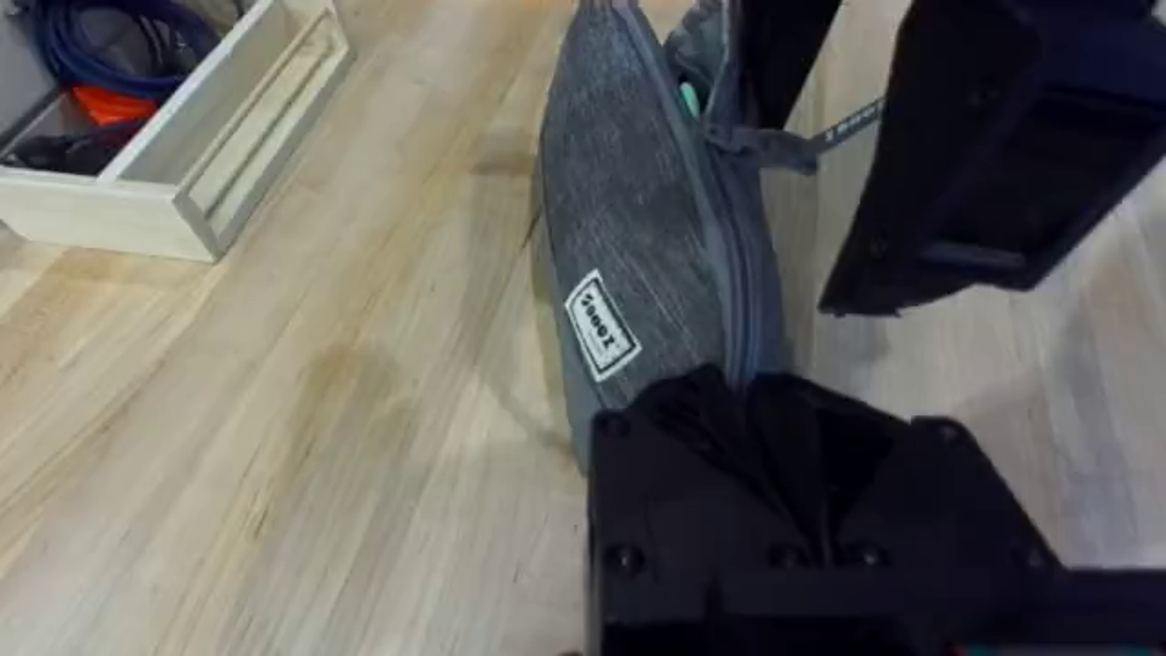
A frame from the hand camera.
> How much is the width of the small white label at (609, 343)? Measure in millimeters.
17 millimeters
